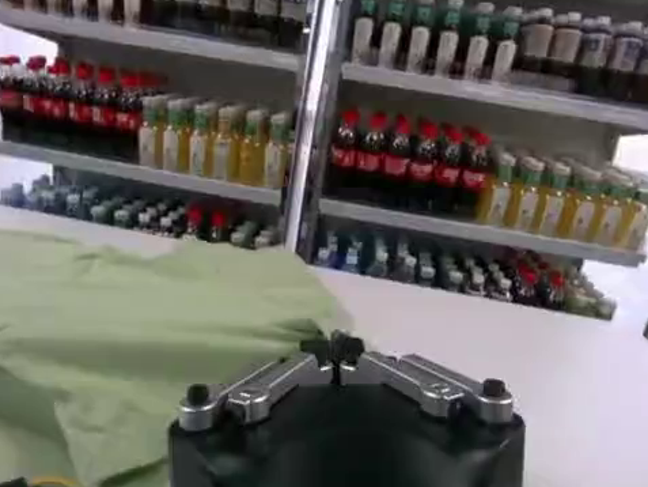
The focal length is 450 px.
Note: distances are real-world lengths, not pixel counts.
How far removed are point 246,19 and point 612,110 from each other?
96.9 cm

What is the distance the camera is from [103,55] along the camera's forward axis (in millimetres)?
1499

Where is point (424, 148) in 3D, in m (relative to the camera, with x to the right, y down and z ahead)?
(0.268, -0.252, 1.210)

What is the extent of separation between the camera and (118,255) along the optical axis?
1.547ft

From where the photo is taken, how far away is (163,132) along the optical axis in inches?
49.43

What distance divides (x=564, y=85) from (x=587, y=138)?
1.227 feet

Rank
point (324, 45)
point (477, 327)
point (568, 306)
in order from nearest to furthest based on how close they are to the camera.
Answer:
point (477, 327), point (324, 45), point (568, 306)

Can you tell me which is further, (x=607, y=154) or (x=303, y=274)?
(x=607, y=154)

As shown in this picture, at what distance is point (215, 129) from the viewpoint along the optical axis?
126.7cm

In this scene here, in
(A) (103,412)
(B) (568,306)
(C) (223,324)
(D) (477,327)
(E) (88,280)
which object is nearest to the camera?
(A) (103,412)

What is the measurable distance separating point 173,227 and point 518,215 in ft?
3.179

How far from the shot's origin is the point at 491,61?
3.837 feet

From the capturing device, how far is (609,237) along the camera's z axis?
3.957 feet

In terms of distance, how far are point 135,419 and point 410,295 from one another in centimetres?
33.3

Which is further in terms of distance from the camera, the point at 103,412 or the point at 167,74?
the point at 167,74

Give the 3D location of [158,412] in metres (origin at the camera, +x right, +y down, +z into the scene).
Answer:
(-0.102, 0.104, 0.274)

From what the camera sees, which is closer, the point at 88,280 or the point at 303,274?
the point at 88,280

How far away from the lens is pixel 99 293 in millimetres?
399

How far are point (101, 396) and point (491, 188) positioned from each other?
1.124 meters

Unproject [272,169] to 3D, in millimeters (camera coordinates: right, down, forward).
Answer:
(-142, -202, 1241)

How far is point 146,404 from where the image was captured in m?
0.279

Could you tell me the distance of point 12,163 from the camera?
1.948 metres

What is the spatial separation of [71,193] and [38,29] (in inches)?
17.99
